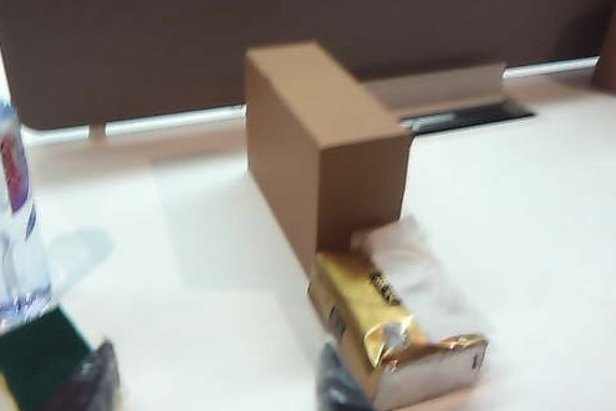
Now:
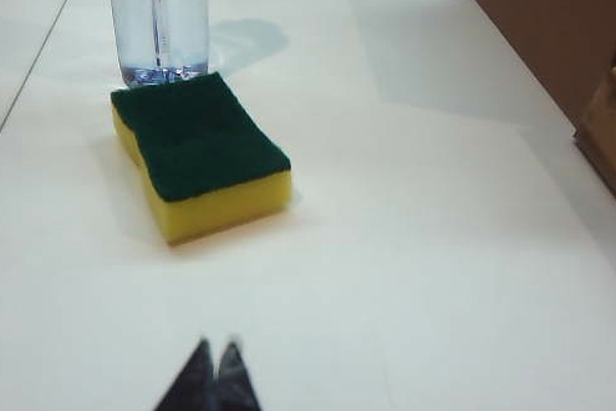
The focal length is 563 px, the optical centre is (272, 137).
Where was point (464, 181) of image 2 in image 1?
[238, 346]
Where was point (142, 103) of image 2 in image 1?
[6, 349]
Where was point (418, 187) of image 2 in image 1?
[208, 360]
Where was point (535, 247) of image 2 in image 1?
[279, 388]
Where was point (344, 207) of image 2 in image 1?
[159, 390]
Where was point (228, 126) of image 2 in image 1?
[71, 352]
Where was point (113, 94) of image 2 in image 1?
out of view
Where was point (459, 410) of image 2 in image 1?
out of view
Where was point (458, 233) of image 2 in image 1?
[233, 391]
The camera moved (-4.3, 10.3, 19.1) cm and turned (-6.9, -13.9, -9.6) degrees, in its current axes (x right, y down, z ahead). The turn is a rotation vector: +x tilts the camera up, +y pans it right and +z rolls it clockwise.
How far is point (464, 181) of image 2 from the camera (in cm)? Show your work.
In image 1: (238, 346)
Lens distortion: small
Without the rotation = (238, 346) rotated by (6.9, 13.9, 9.6) degrees = (346, 276)
Disparity in x = 346 - 464 = -118 px
Pixels from centre = 346 - 272 = 74 px
Depth = (focal length × move right - pixels from centre × move ahead) / disparity = (563 × (-4.3) - 74 × 19.1) / (-118) = (-2420.9 - 1413.4) / (-118) = -3834.3 / (-118) = 32.5 cm
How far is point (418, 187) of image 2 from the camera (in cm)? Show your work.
In image 1: (208, 360)
Lens distortion: small
Without the rotation = (208, 360) rotated by (6.9, 13.9, 9.6) degrees = (315, 282)
Disparity in x = 315 - 418 = -103 px
Pixels from centre = 315 - 272 = 43 px
Depth = (focal length × move right - pixels from centre × move ahead) / disparity = (563 × (-4.3) - 43 × 19.1) / (-103) = (-2420.9 - 821.3) / (-103) = -3242.2 / (-103) = 31.5 cm
